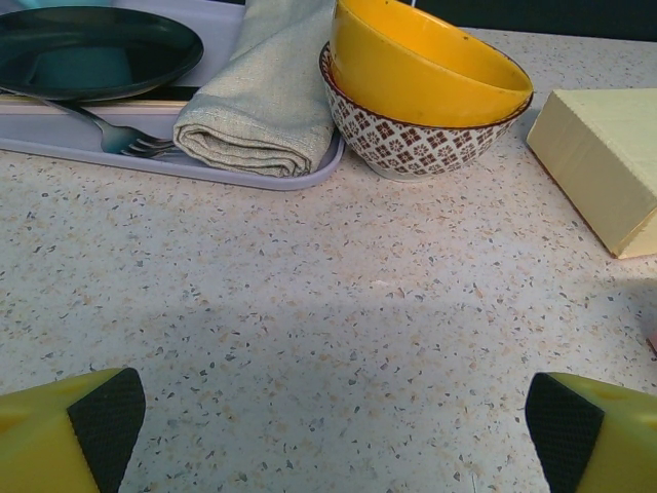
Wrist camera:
From this vantage point, how far off is the spot at pixel (636, 148) (centimetres)? Format: JSON
Answer:
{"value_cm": 21.9}
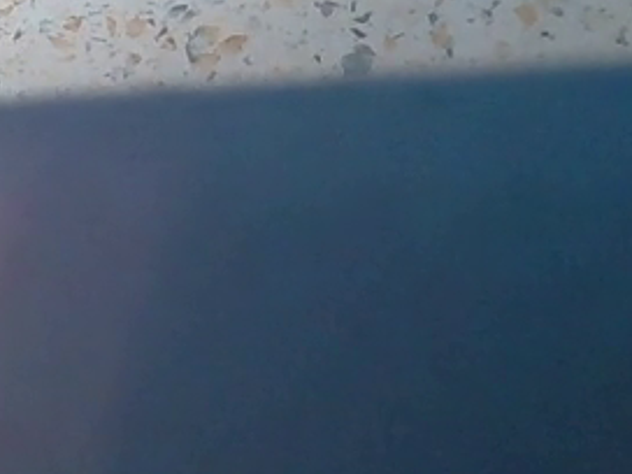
From this vantage point, how far off is the spot at pixel (87, 324) (centimetres)? Format: JSON
Answer:
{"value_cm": 11.7}
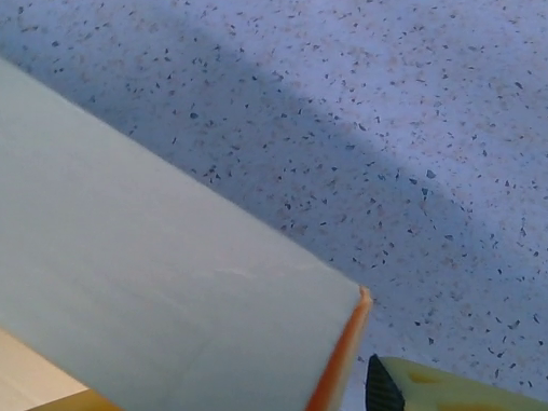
From this vantage point, how far off is the spot at pixel (372, 229) (centimetres)? Format: JSON
Answer:
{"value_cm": 18.1}
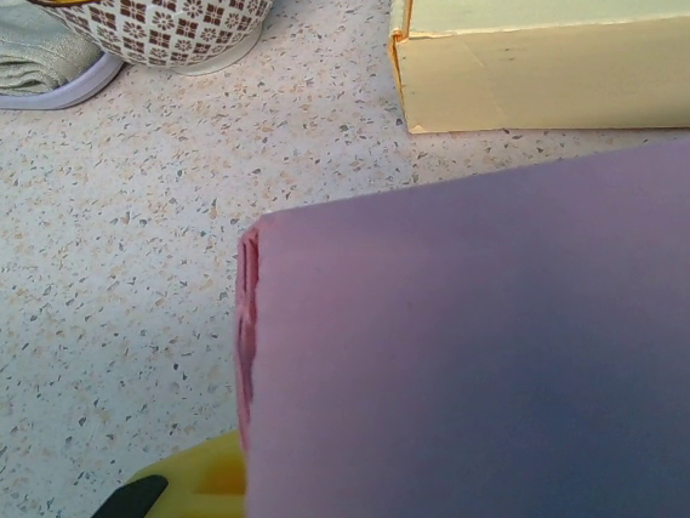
From this vantage point, how far off is the spot at pixel (342, 166) (centimetres)? Format: JSON
Answer:
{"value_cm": 18.3}
